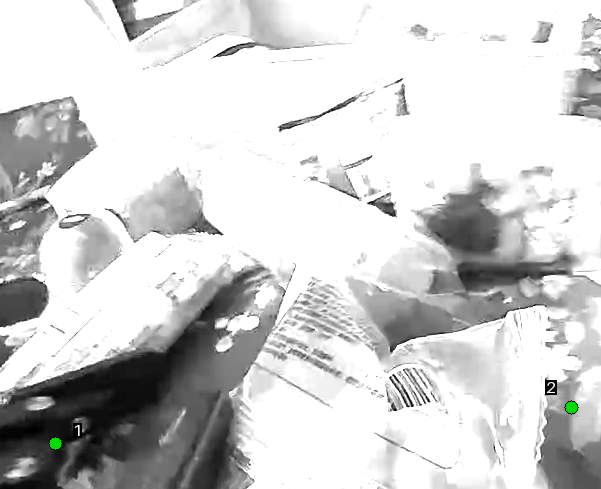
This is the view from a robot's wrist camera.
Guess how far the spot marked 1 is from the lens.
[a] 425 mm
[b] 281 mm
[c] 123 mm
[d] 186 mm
[c]
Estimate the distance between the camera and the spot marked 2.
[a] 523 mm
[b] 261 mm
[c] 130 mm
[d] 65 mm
[c]
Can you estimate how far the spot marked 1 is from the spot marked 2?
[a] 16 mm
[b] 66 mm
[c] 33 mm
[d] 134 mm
[d]
